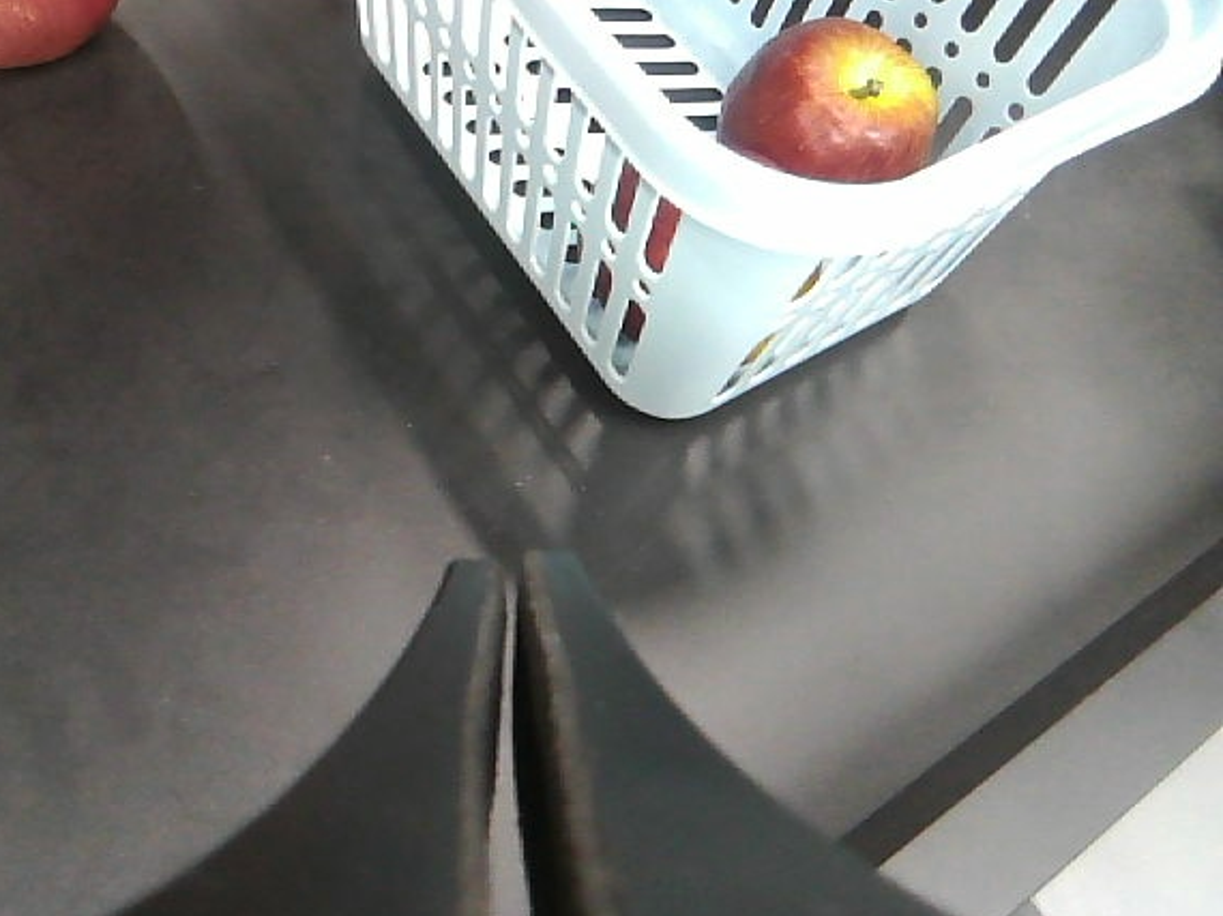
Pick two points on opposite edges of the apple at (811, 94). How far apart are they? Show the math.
Real size ~ 6.8 cm
Edges: (734, 77), (935, 121)
Size in the image = sqrt((935 - 734)**2 + (121 - 77)**2) = 206 px
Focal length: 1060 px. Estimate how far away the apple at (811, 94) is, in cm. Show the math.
Depth = focal length * real size / size in the image = 1060 * 6.8 / 206 = 35.0 cm
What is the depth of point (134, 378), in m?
0.35
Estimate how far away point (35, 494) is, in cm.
32.5
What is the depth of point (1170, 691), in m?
0.27
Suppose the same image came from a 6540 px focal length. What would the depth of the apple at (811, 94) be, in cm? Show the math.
Depth = focal length * real size / size in the image = 6540 * 6.8 / 206 = 215.9 cm
